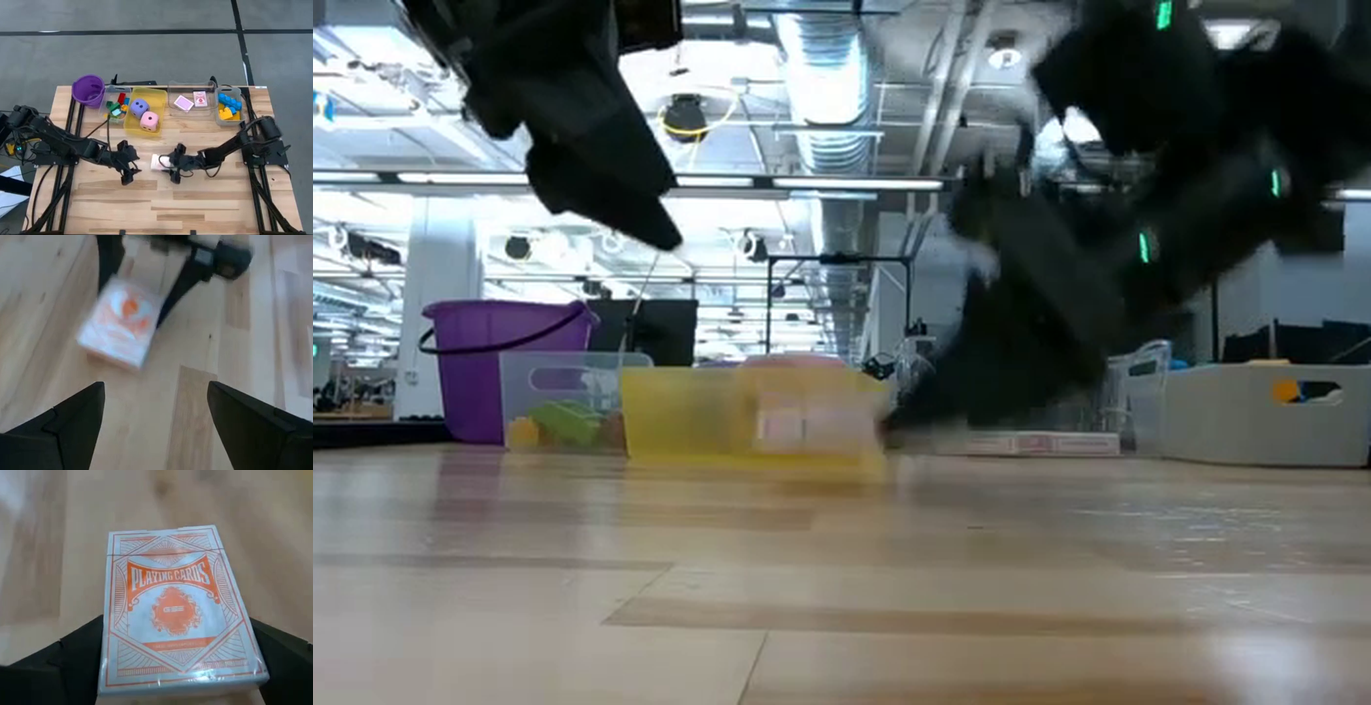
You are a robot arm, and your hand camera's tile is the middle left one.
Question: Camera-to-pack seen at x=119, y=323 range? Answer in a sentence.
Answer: The pack seen at x=119, y=323 appears at a camera distance of 21.4 cm.

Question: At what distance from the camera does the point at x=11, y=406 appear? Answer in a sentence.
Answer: In this image, the depth of the point at x=11, y=406 is roughly 19.3 cm.

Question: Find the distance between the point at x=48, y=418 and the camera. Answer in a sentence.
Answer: The point at x=48, y=418 has a depth from the camera of 6.3 cm.

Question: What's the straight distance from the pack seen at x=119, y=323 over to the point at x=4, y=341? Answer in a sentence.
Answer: distance from the pack seen at x=119, y=323 to the point at x=4, y=341 is roughly 12.9 cm

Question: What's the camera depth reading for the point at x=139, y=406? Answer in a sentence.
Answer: From the lens, the point at x=139, y=406 is about 22.2 cm away.

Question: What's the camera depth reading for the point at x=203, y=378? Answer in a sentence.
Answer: Measured from the camera, the point at x=203, y=378 is 25.2 cm away.

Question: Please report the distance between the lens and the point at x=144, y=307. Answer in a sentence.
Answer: The range from the camera to the point at x=144, y=307 is 22.6 cm.

